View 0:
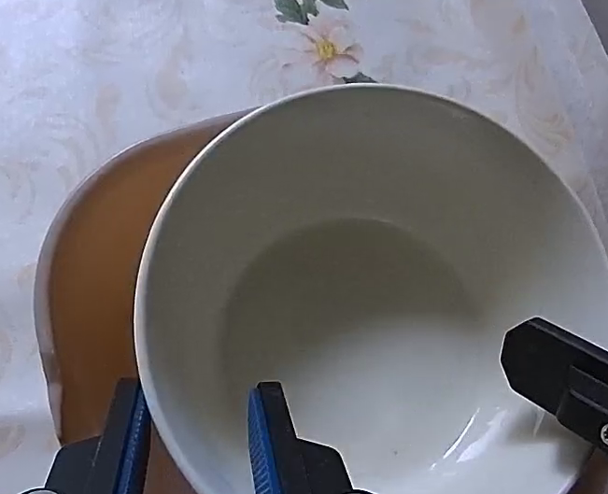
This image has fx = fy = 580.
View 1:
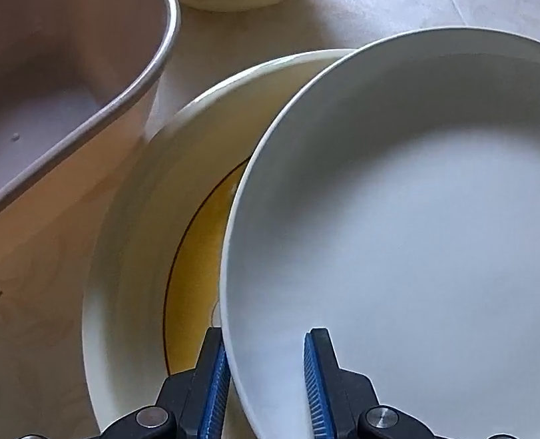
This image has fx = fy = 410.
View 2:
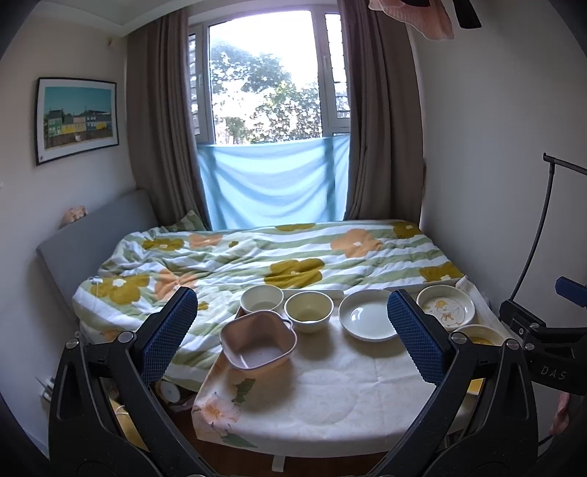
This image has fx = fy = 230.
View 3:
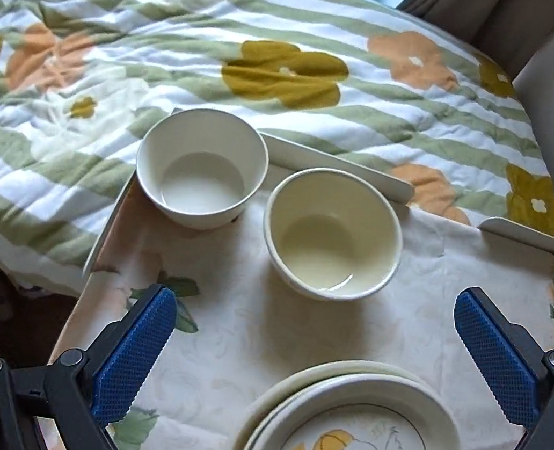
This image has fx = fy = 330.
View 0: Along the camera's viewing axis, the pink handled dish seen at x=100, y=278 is 0.15 m out.
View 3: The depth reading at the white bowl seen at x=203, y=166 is 0.29 m.
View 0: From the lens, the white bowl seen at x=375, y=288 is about 0.17 m away.
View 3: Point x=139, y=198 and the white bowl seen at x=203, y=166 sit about 0.07 m from each other.
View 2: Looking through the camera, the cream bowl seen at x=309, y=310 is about 0.54 m away.
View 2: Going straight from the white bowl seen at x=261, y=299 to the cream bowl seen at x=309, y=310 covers 0.13 m.
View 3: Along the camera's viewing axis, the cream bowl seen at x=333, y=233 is 0.28 m out.
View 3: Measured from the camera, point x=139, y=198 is 0.27 m away.
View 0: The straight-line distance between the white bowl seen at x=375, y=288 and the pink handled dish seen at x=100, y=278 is 0.08 m.
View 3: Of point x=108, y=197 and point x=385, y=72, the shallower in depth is point x=108, y=197.
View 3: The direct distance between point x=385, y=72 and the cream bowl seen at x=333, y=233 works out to 0.65 m.
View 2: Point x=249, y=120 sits 1.58 m from the camera.
